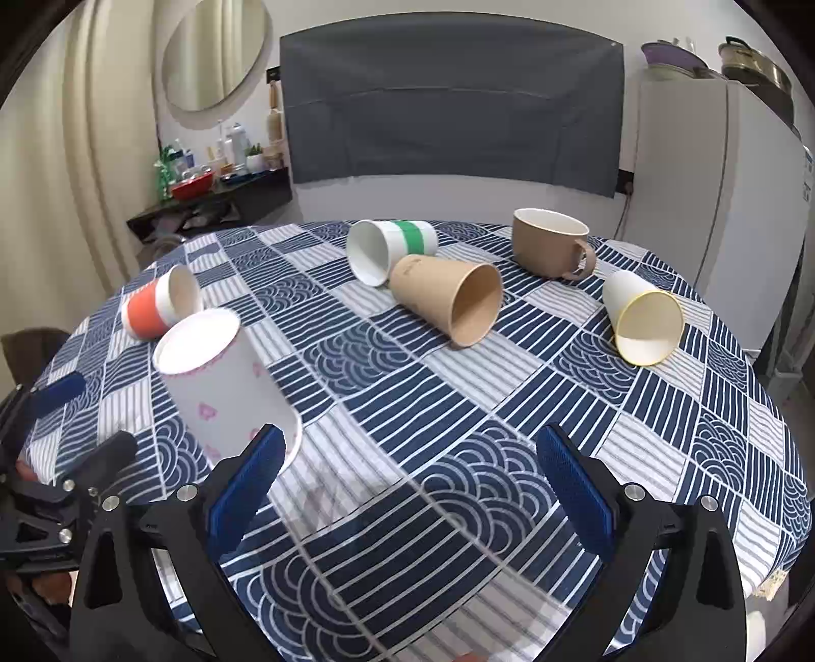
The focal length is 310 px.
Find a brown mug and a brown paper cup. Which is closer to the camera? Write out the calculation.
Brown mug: pixel (550, 244), depth ≈ 31.8 cm
Brown paper cup: pixel (468, 306), depth ≈ 28.8 cm
Comparison: 28.8 < 31.8
Closer: brown paper cup
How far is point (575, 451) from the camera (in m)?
0.09
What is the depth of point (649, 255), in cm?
42.2
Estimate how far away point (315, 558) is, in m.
0.13
